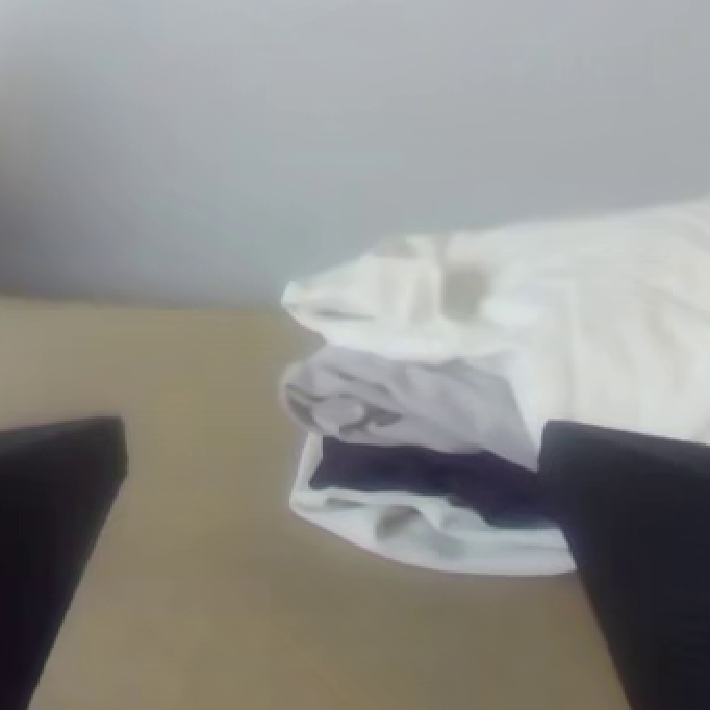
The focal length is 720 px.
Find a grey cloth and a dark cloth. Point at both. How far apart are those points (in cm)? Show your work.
Grey cloth: pixel (369, 400), depth ≈ 34.9 cm
Dark cloth: pixel (479, 482), depth ≈ 32.9 cm
Difference in the image plane ≈ 6.5 cm
Depth difference = 34.9 − 32.9 = 2.0 cm
Total distance = √(difference in the image plane² + depth difference²) = √(6.5² + 2.0²) = 6.8 cm
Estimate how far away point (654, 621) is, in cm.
7.4
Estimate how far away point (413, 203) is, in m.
0.74
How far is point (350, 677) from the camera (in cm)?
25.2
